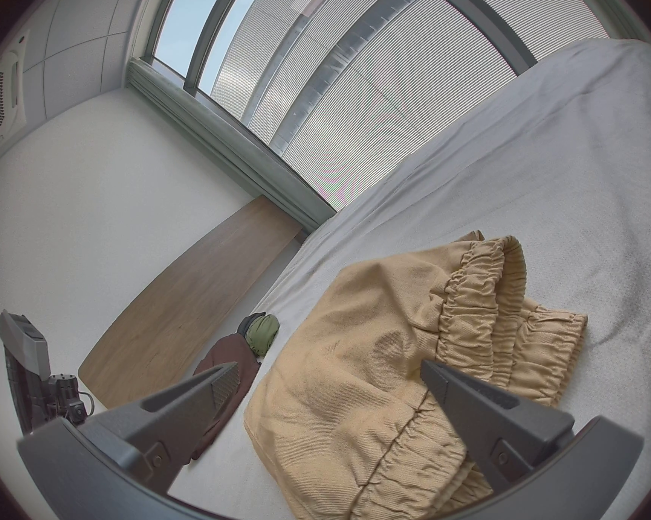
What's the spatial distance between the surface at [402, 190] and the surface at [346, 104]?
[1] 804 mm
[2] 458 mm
[1] 804 mm
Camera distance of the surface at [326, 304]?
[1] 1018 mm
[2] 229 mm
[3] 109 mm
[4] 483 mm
[2] 229 mm
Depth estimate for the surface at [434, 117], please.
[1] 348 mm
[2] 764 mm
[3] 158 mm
[2] 764 mm
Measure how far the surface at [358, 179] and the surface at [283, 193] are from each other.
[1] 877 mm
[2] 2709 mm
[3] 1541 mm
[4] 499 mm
[4] 499 mm
